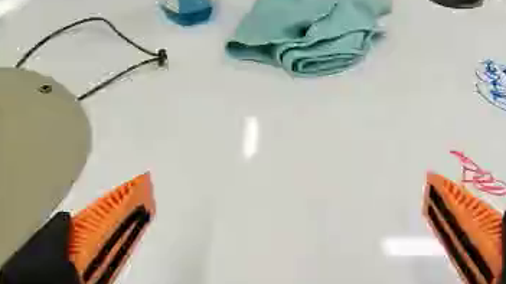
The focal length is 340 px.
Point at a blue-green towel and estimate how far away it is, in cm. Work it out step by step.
Location: (310, 28)
Opposite edges: (238, 27), (378, 27)
Size in the image = 378 − 238 = 140 px
True size ≈ 18.5 cm
Depth = focal length × true size ÷ size in the image = 340 × 18.5 ÷ 140 = 44.9 cm
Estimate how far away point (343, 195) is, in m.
0.274
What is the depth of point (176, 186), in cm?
27.6
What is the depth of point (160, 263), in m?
0.227
